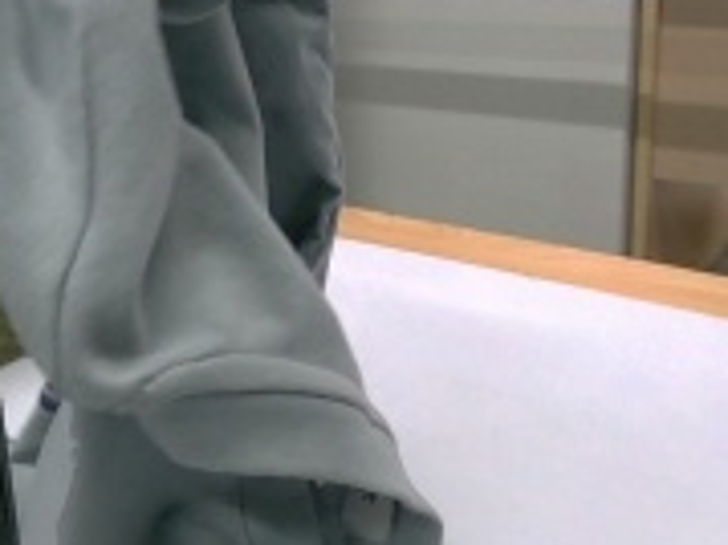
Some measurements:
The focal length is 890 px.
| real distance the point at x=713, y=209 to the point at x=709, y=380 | 159.8 cm. |
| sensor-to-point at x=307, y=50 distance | 24.2 cm. |
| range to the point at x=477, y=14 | 158.3 cm. |
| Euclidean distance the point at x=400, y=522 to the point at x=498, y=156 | 150.1 cm. |
